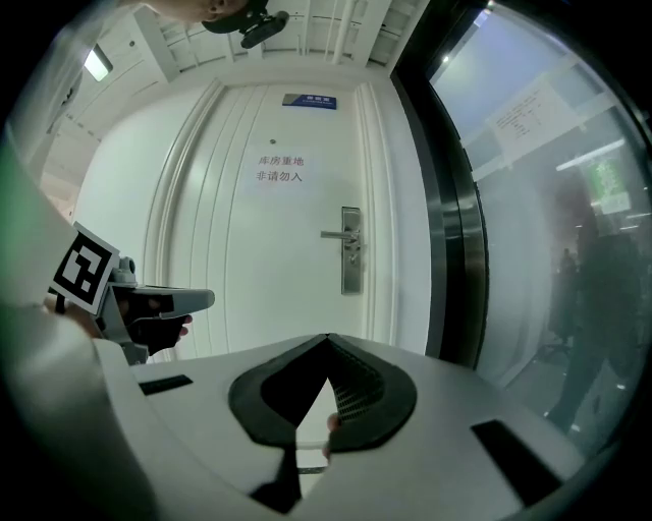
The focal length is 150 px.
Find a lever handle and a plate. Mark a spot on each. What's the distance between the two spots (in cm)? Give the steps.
Lever handle: at (334, 235), depth: about 49.4 cm
Plate: at (350, 264), depth: about 55.4 cm
Difference across the image: about 11.4 cm
Depth difference = 55.4 - 49.4 = 6.0 cm
Total distance = sqrt(difference across the image^2 + depth difference^2) = sqrt(11.4^2 + 6.0^2) = 12.9 cm
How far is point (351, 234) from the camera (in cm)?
50.2
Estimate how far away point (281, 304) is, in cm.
51.7
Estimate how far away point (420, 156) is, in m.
0.61
